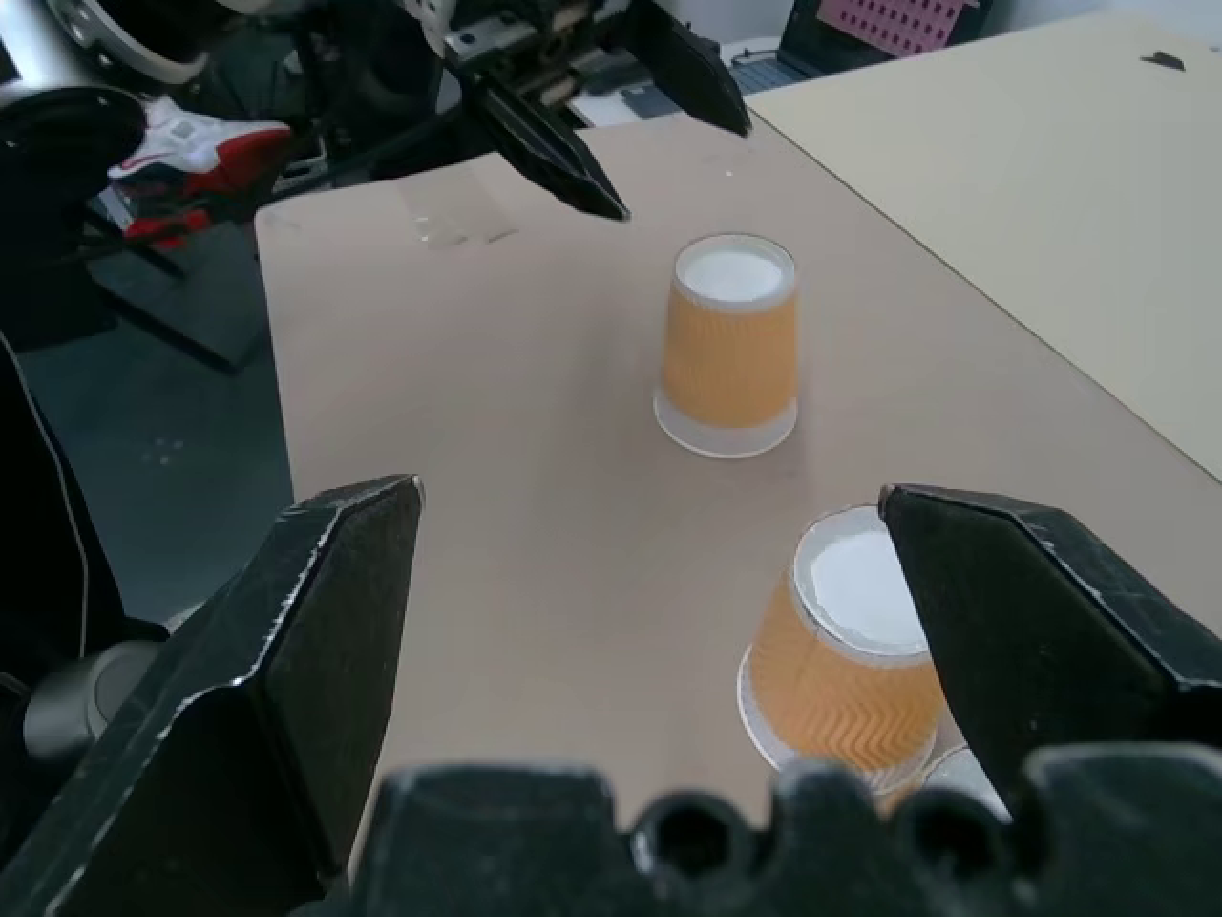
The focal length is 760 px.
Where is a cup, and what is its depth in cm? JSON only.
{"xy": [728, 392], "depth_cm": 33.4}
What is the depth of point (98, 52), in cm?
30.0
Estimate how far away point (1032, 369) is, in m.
0.404
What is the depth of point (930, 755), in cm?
26.1
